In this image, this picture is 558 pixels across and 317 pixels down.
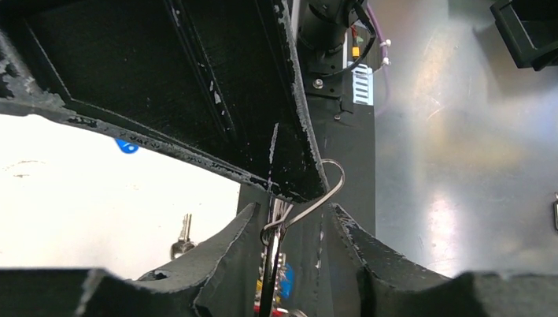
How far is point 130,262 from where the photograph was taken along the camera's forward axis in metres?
0.355

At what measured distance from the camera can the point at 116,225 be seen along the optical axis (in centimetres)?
36.8

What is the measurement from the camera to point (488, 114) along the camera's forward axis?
49.8cm

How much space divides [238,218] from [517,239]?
0.454m

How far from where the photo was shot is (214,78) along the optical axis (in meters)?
0.093

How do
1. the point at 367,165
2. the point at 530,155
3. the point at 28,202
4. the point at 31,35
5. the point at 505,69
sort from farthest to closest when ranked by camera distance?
1. the point at 505,69
2. the point at 530,155
3. the point at 367,165
4. the point at 28,202
5. the point at 31,35

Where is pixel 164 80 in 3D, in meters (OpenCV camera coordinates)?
(-0.030, -0.020, 0.091)

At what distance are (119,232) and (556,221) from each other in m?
0.552

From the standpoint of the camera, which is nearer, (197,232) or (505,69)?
(197,232)

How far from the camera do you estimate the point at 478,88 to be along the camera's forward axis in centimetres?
51.5

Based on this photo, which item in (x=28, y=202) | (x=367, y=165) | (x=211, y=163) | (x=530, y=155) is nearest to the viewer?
(x=211, y=163)

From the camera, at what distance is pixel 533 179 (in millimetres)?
464

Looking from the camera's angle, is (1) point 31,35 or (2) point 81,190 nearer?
(1) point 31,35

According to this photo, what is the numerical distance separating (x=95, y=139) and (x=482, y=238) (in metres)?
0.486

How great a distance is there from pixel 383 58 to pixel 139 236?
0.409 metres

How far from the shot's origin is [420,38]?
540mm

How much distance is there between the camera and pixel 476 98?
1.665ft

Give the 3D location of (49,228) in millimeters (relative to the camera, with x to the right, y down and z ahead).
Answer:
(-235, 72, 359)

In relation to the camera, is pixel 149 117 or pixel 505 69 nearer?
pixel 149 117

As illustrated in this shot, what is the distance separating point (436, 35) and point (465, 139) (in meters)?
0.187

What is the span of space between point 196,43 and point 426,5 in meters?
0.602

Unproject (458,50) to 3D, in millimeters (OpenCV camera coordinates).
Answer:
(292, -176, 541)

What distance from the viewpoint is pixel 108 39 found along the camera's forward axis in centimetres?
8.4
